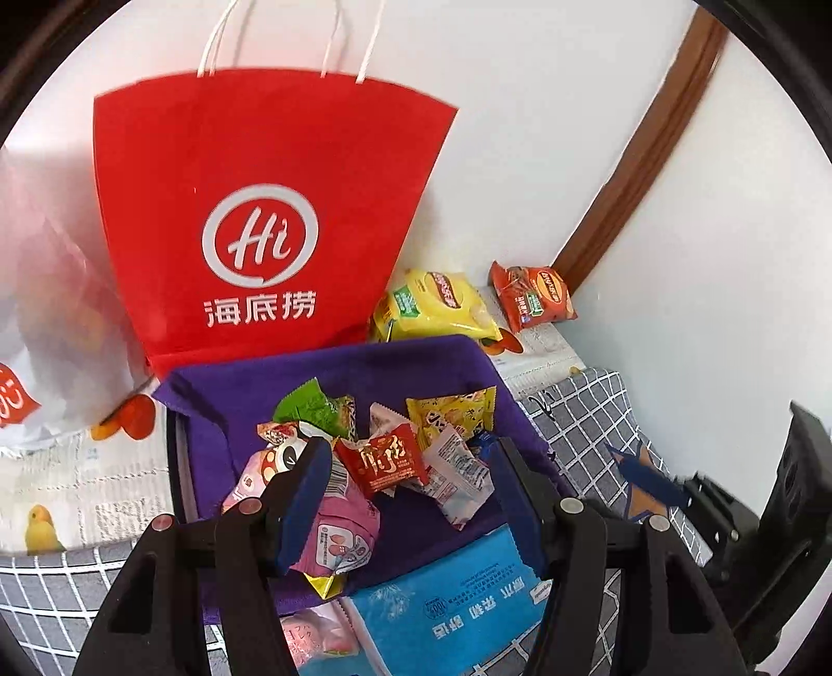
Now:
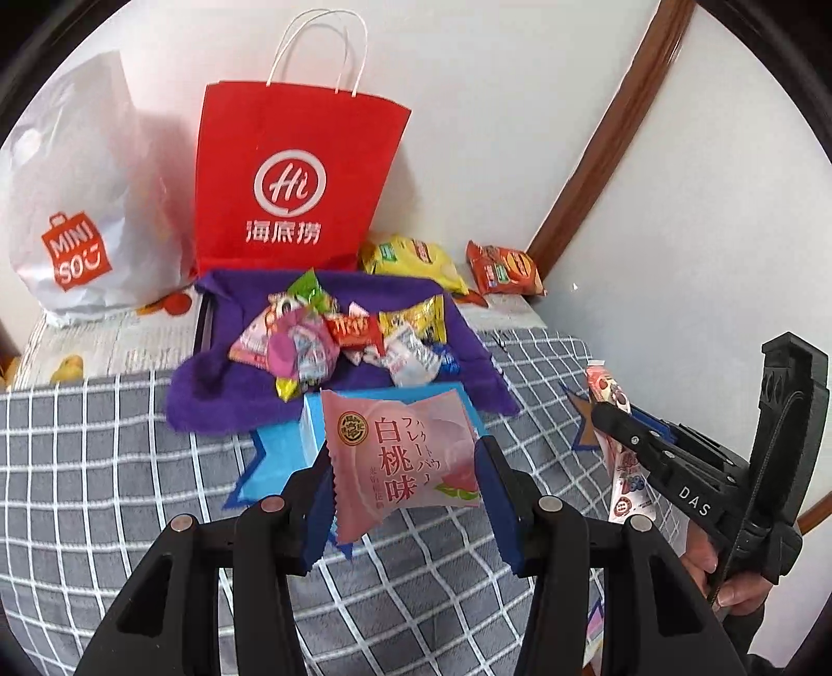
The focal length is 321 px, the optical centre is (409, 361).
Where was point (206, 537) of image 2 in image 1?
on the gripper
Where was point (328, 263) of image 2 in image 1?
[332, 339]
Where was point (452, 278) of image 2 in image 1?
[484, 324]
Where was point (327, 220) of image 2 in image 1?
[325, 283]
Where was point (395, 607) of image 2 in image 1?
out of view
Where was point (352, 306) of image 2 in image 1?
[373, 407]
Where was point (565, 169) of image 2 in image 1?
[602, 172]
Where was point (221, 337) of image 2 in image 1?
[206, 483]
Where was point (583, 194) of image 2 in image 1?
[621, 203]
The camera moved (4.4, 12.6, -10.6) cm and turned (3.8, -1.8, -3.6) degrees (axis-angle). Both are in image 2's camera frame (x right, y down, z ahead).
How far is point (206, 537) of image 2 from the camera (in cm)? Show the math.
Same point in image 1: it moves with the camera, so can't triangulate
Depth by eye: about 6.1 cm
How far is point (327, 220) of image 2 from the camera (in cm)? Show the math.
Same point in image 1: (325, 283)
Lens distortion: too large to triangulate
Depth by eye: about 36.1 cm
